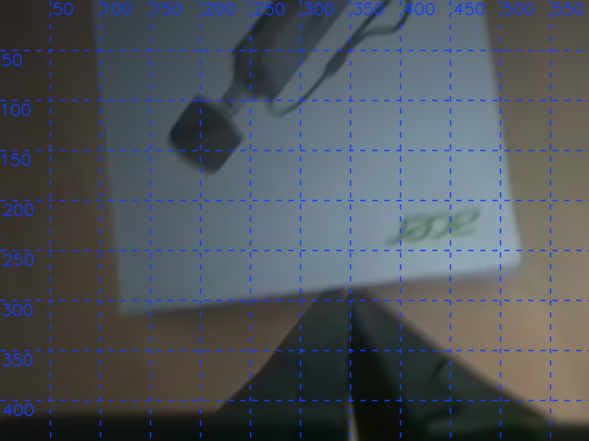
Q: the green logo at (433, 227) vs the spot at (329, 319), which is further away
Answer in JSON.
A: {"answer": "green logo at (433, 227)"}
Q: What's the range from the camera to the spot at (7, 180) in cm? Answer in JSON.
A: {"answer_cm": 12.0}
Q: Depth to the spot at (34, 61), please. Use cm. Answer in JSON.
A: {"answer_cm": 12.4}
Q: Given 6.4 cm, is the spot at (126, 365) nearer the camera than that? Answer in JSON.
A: {"answer": false}
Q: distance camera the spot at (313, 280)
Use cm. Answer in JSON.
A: {"answer_cm": 10.8}
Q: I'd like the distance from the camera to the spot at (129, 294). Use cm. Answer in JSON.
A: {"answer_cm": 11.2}
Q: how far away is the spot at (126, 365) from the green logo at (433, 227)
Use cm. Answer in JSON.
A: {"answer_cm": 7.5}
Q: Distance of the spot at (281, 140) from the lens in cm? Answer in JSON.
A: {"answer_cm": 10.7}
